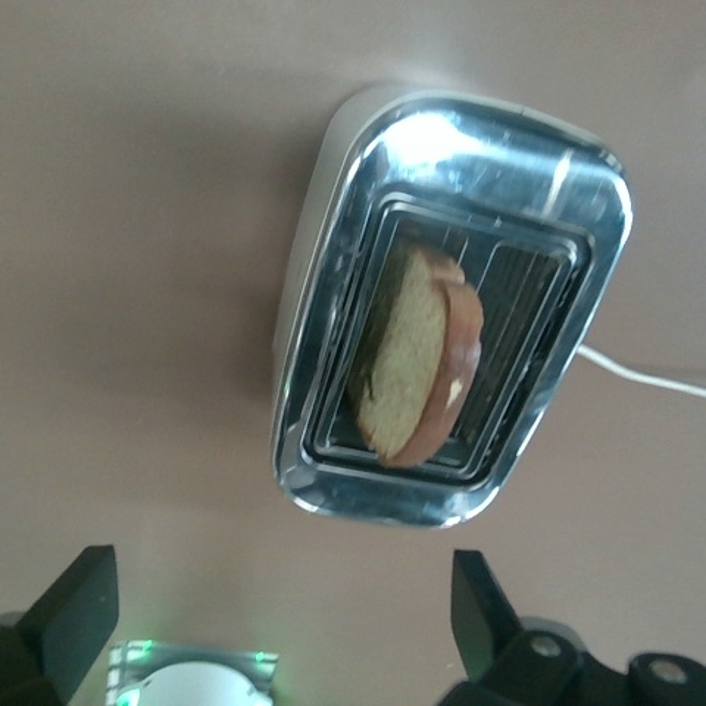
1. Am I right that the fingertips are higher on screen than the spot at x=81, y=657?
Yes.
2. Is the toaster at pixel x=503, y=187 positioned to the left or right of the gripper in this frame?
Right, as far as I can tell.
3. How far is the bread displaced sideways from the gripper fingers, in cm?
Just about 5 cm to the right.
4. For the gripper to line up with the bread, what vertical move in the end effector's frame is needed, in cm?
4 cm up in the tool frame.
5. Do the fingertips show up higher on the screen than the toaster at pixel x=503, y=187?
No.
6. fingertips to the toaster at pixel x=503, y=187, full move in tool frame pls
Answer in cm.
You'd move 10 cm to the right, 13 cm up and 12 cm forward.
